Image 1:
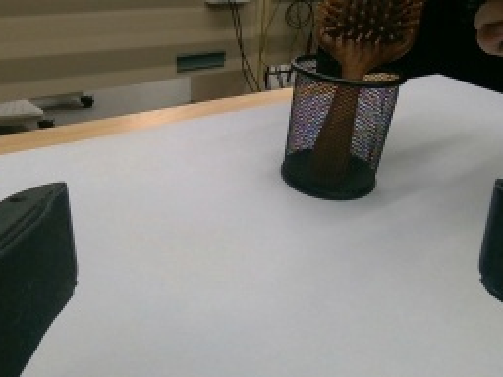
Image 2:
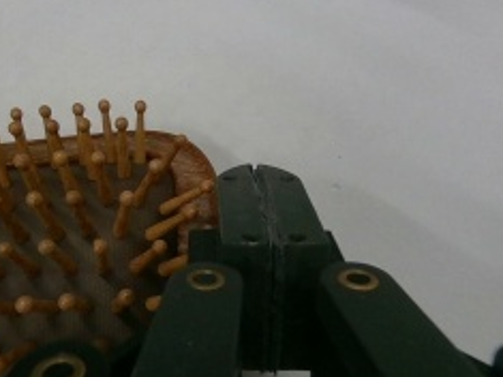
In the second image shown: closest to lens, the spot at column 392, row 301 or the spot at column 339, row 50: the spot at column 392, row 301
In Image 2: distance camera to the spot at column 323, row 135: 14.2 centimeters
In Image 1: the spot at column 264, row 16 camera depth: 162.7 centimeters
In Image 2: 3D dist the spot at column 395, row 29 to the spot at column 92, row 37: 10.4 centimeters
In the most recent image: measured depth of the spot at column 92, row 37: 15.8 centimeters
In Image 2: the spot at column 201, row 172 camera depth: 10.9 centimeters
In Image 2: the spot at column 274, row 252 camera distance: 7.7 centimeters
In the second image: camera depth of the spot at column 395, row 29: 15.9 centimeters
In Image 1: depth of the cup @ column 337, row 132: 32.2 centimeters
